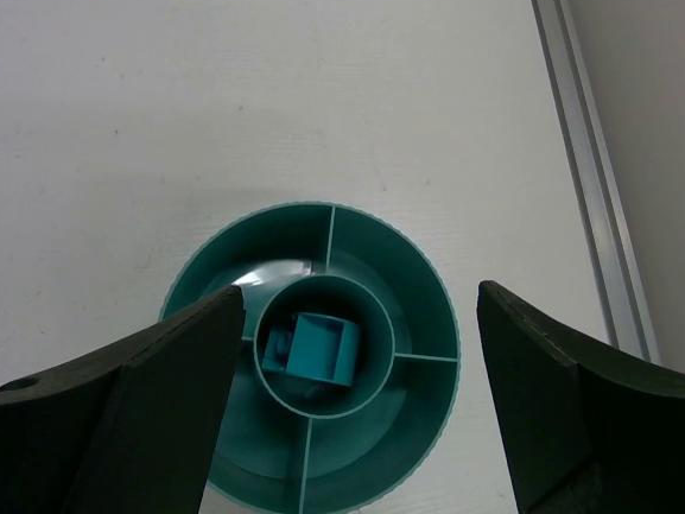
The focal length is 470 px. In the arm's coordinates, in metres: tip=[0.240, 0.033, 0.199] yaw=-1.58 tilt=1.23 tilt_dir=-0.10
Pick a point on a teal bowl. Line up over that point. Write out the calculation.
Teal bowl: pixel (298, 246)
Going straight down, the gripper lands at: (318, 334)
Gap right in the image ~ -0.010 m
Gap up in the image ~ 0.061 m
Image right, in the arm's axes = (cos(yaw), sin(yaw)) = (cos(-1.58), sin(-1.58)) = (-0.009, -1.000)
Image up, in the arm's axes = (-sin(yaw), cos(yaw)) = (1.000, -0.009)
Move = gap right * image right + gap up * image up = -0.010 * (-0.009, -1.000) + 0.061 * (1.000, -0.009) = (0.061, 0.009) m
New position = tip + move = (0.240, 0.033) + (0.061, 0.009) = (0.301, 0.042) m
Length of the move = sqrt(0.061**2 + 0.009**2) = 0.062 m
Already lined up (within 0.02 m)? 0.062 >= 0.02, so no
